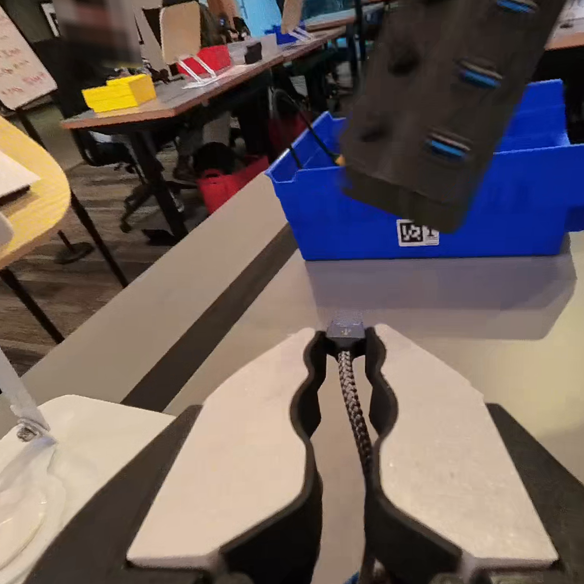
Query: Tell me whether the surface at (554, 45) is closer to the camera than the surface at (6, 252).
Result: No.
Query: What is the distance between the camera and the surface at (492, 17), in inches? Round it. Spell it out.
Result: Five inches.
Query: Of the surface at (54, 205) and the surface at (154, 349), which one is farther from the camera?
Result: The surface at (154, 349).
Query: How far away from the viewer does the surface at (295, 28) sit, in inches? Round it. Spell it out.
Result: One hundred forty inches.
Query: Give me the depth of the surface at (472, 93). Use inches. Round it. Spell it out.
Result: Five inches.
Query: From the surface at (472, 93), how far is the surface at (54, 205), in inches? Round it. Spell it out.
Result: Ten inches.
